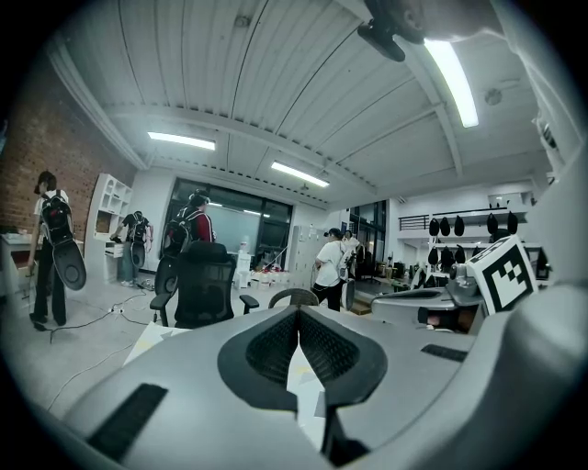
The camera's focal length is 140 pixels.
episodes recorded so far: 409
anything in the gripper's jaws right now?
No, nothing held
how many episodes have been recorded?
409 episodes
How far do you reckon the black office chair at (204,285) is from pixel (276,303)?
It comes to 78 cm.
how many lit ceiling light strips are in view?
Three
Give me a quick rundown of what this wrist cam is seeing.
It's a fisheye view of a bright workshop or lab with a brick wall on the left and strip lights on the ceiling. Several people are standing around, some wearing bulky dark gear on their backs, and there are shelves and cluttered work surfaces further back. The gripper's jaws fill the bottom of the frame.
